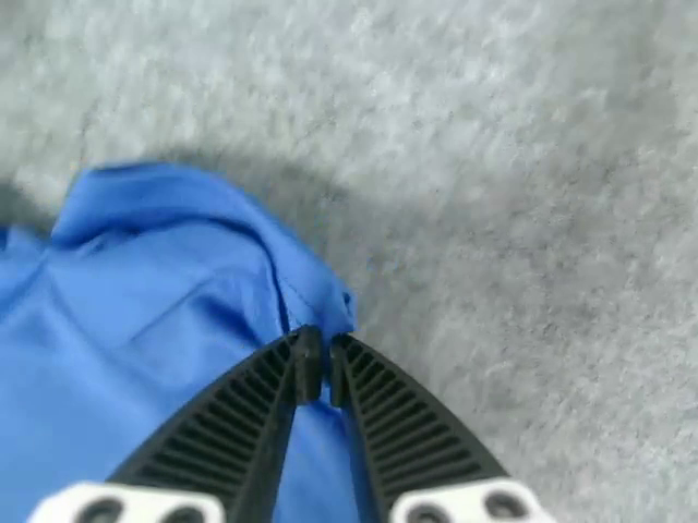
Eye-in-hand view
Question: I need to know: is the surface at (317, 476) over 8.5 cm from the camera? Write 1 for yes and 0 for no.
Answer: 1

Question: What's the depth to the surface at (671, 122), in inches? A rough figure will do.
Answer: I'd say 7 in.

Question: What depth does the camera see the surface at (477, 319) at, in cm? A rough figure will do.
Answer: It's 18 cm away.

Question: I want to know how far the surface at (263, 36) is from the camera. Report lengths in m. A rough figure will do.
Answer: Depth: 0.15 m.

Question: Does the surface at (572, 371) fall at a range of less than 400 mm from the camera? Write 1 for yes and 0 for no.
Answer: 1

